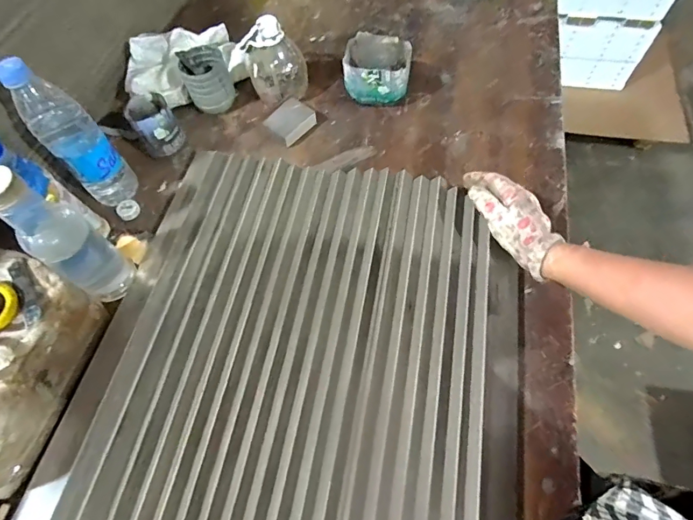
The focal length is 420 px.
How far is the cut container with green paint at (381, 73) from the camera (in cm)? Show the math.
Opposite edges: (371, 33), (371, 105)
Real span ~ 11.2 cm
Span in the image = 105 - 33 = 72 px
Distance from the camera = focal length * real span / span in the image = 420 * 11.2 / 72 = 65.3 cm
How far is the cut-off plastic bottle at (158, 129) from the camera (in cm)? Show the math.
Opposite edges: (136, 94), (175, 153)
Real span ~ 10.6 cm
Span in the image = sqrt((175 - 136)**2 + (153 - 94)**2) = 71 px
Distance from the camera = focal length * real span / span in the image = 420 * 10.6 / 71 = 62.7 cm
